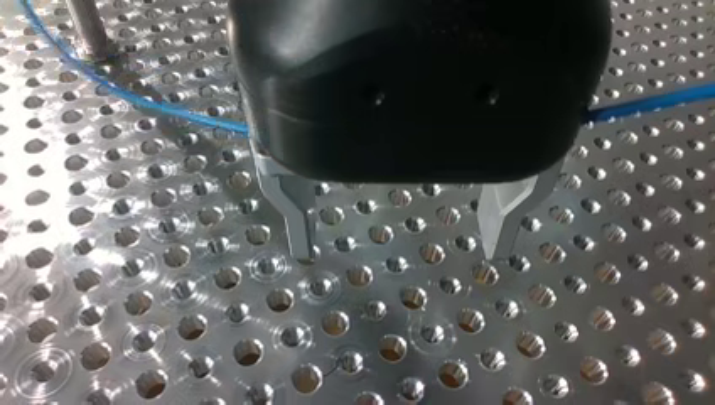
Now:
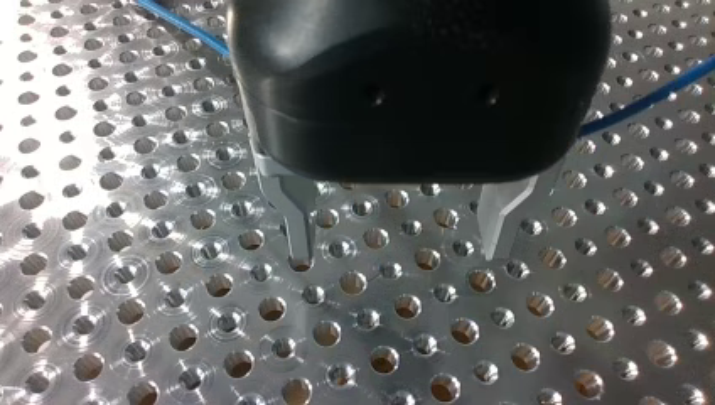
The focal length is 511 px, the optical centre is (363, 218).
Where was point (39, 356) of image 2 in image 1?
out of view
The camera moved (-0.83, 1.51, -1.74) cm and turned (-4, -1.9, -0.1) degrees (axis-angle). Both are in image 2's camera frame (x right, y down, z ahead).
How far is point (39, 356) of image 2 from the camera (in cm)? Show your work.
Same point in image 1: out of view, so can't triangulate
Depth by eye ≈ 15.7 cm
